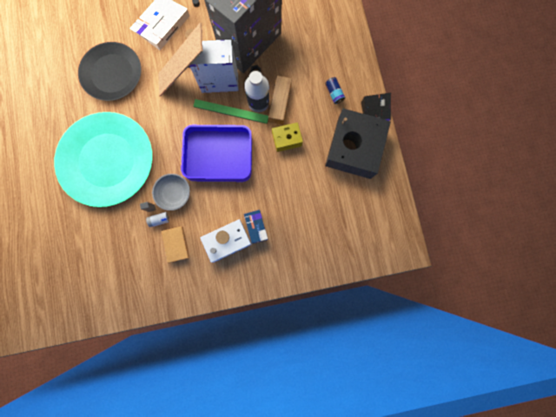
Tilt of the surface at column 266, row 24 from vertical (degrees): 0°
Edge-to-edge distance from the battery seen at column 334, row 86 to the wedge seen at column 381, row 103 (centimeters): 4.5 cm
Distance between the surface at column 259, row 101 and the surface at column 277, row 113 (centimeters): 5.9 cm
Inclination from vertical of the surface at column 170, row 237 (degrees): 90°
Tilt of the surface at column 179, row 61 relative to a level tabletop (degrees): 51°
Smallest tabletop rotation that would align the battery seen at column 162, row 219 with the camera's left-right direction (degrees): 16°
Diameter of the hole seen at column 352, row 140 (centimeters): 4.8 cm
